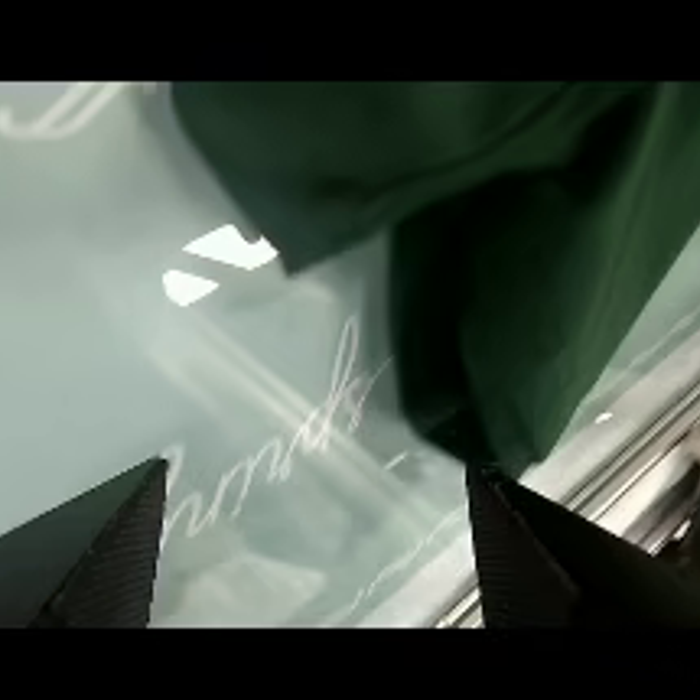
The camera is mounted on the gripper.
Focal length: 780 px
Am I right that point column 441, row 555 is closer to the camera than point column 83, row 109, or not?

Nope.

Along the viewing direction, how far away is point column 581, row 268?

26.7 centimetres.

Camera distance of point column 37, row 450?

18.1 centimetres.

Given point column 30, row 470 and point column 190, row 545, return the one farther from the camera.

Point column 190, row 545.

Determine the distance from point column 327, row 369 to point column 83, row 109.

11.2 centimetres.

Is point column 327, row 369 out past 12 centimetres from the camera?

Yep.

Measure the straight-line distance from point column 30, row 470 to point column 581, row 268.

18.4 centimetres.

